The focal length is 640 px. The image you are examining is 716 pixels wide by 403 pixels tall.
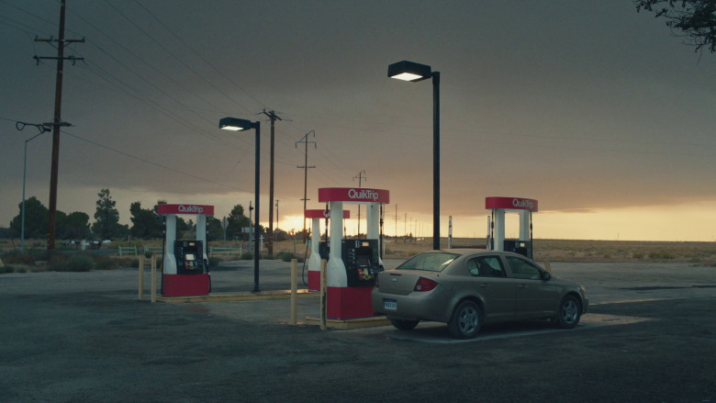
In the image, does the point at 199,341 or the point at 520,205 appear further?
the point at 520,205

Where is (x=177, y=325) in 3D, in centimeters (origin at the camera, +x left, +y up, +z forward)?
(379, -260, 1334)

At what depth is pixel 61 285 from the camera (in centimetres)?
2581

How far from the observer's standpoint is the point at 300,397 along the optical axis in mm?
6820

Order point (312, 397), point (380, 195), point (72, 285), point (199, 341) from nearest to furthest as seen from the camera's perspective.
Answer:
point (312, 397) < point (199, 341) < point (380, 195) < point (72, 285)

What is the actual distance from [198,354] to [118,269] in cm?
3216

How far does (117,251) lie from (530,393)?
238 feet

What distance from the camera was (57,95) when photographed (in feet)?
132

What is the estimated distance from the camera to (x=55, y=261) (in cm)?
3912

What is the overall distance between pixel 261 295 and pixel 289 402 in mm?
13517

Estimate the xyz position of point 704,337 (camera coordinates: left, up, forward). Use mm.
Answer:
(-6261, -2454, 11477)

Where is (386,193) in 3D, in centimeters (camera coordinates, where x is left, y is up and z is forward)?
(-66, 19, 1454)

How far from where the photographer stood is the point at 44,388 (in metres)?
7.44

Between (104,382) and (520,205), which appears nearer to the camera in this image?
(104,382)

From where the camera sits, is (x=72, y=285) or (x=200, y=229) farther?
(x=72, y=285)

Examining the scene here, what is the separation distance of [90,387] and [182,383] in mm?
1041

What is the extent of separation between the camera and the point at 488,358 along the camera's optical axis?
30.2ft

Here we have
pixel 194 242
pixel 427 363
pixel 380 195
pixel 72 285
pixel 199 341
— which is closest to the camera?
pixel 427 363

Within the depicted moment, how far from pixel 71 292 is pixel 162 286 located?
494cm

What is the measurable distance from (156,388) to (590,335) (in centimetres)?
789

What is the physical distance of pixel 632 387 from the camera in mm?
7285

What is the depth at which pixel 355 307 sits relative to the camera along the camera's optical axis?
13625mm

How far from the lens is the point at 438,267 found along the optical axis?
38.3 feet
